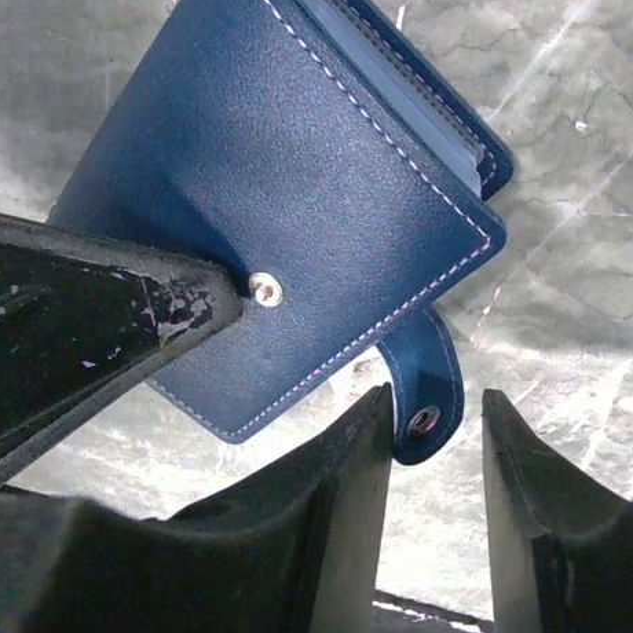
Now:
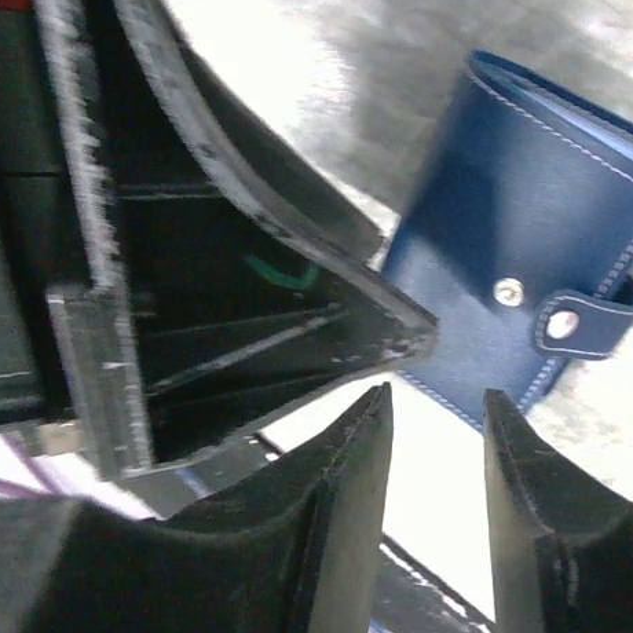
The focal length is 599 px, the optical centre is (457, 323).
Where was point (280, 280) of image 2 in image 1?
moved
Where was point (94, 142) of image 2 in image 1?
out of view
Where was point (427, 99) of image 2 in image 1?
[92, 38]
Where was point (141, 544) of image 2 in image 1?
on the gripper
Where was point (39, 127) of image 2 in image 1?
out of view
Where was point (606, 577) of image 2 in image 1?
on the gripper
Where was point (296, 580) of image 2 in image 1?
on the gripper
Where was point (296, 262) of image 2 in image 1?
moved
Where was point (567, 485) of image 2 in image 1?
on the gripper
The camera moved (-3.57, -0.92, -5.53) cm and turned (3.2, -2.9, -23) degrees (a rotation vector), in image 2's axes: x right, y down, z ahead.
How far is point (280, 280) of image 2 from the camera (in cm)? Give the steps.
Match in image 1: it moved, so can't triangulate
Depth ≈ 13.0 cm
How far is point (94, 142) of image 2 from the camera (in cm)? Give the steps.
Match in image 1: out of view, so can't triangulate
Depth ≈ 8.3 cm
